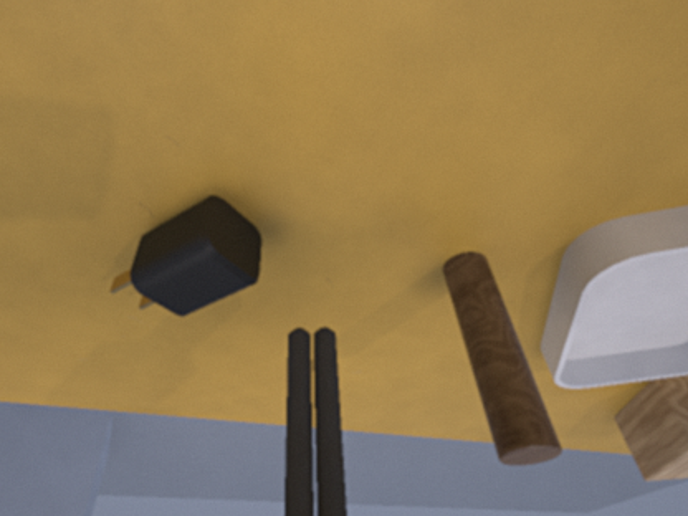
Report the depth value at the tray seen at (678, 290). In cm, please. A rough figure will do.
21 centimetres
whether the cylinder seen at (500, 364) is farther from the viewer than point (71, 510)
no
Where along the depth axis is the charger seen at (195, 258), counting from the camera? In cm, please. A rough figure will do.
13 centimetres
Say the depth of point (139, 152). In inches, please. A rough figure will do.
5 inches
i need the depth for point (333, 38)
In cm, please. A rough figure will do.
11 centimetres
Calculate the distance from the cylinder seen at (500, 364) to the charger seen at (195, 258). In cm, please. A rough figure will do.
10 centimetres
